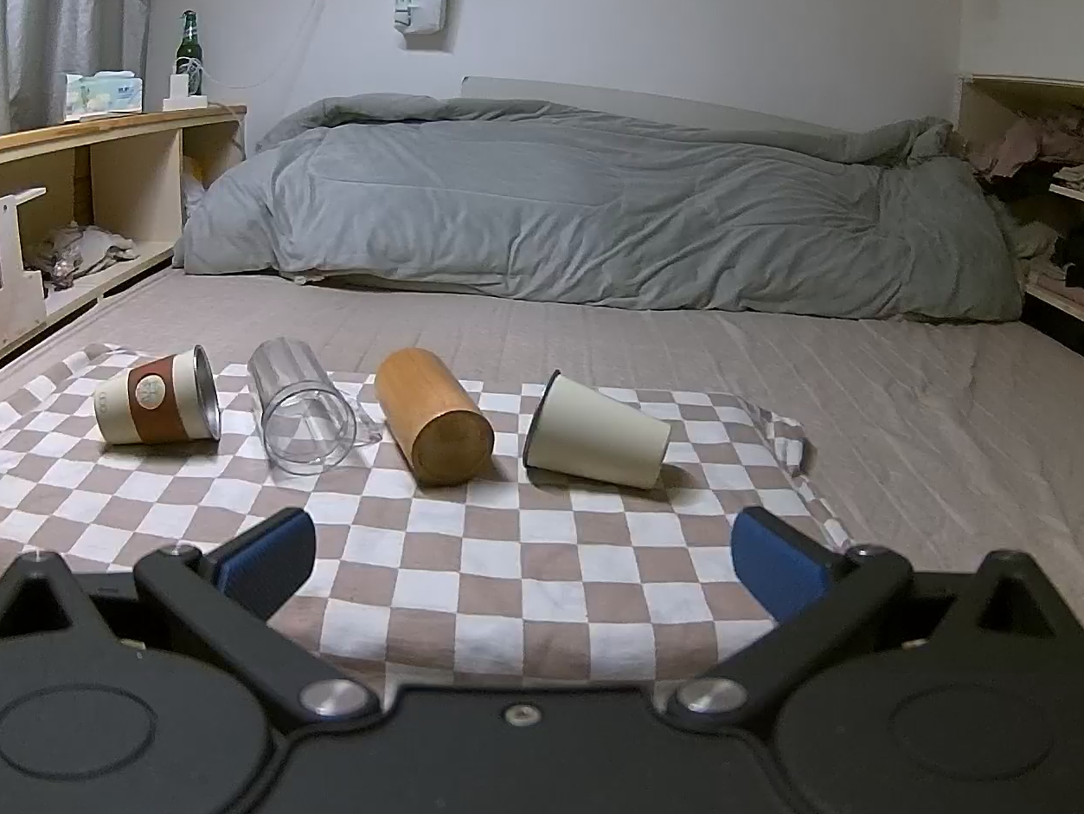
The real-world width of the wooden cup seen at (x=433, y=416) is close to 7 centimetres.
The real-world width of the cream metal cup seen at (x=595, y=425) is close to 7 centimetres.
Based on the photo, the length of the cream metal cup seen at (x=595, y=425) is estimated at 11 centimetres.
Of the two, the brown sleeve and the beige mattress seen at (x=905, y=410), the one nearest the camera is the brown sleeve.
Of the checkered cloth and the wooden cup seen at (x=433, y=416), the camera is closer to the checkered cloth.
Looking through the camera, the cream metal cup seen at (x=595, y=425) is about 49 centimetres away.
